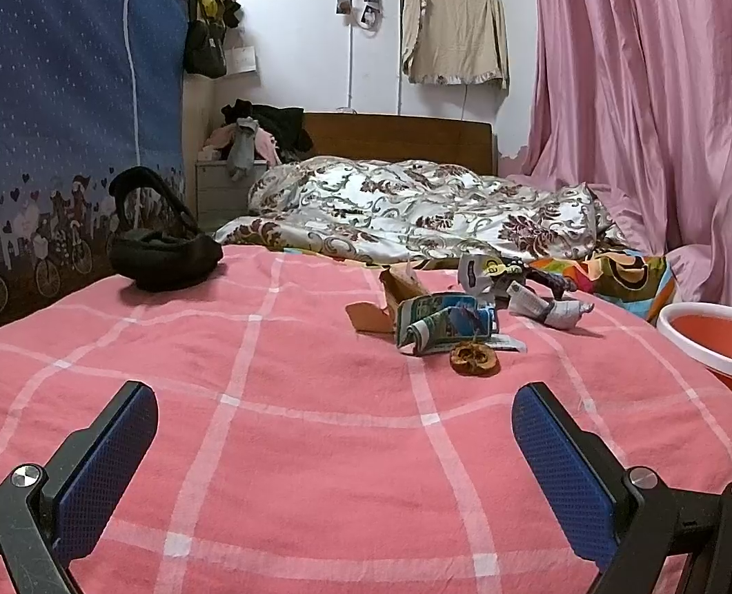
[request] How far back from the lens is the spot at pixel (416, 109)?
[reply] 2619 millimeters
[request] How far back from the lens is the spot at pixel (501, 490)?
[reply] 157 millimeters
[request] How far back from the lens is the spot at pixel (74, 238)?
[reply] 878 millimeters
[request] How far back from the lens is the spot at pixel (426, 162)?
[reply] 2277 millimeters
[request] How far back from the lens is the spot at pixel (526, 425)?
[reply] 107 millimeters
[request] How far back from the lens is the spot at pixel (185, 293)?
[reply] 349 millimeters
